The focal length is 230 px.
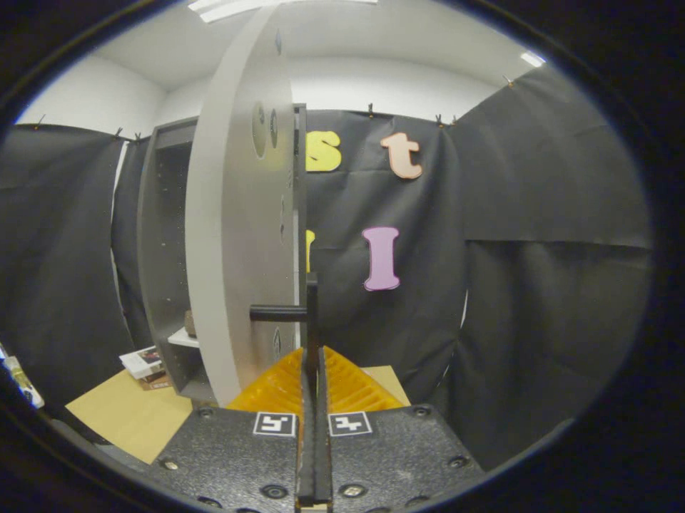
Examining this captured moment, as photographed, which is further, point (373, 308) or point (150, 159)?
point (373, 308)

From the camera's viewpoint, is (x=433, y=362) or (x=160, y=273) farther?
(x=433, y=362)

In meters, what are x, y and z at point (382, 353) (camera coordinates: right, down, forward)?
(0.198, 0.514, 0.995)

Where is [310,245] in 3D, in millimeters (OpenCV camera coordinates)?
(-126, -50, 907)

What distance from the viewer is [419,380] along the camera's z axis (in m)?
1.012

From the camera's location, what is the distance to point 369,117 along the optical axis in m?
0.904

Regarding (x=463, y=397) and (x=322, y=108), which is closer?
(x=463, y=397)

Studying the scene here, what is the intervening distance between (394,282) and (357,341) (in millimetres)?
341

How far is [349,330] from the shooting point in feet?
3.157

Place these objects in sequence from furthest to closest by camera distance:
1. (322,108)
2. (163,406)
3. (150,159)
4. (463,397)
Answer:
(322,108) → (463,397) → (163,406) → (150,159)

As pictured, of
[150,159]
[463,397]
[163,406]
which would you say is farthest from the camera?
[463,397]

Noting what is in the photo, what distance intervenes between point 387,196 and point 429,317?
2.073 feet

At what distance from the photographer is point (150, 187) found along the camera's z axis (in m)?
0.380

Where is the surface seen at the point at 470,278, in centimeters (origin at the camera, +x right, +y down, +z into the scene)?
(57.7, 10.6, 93.2)

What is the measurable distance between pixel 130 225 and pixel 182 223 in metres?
0.656

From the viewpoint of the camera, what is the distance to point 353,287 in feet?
3.102

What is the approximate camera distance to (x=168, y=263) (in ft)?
1.566

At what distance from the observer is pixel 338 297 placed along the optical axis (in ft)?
3.088

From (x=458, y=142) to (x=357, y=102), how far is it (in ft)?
1.876

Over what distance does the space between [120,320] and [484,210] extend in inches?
71.24

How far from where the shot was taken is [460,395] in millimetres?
834

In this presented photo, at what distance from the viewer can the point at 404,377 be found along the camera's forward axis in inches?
39.68

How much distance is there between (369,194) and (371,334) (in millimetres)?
682
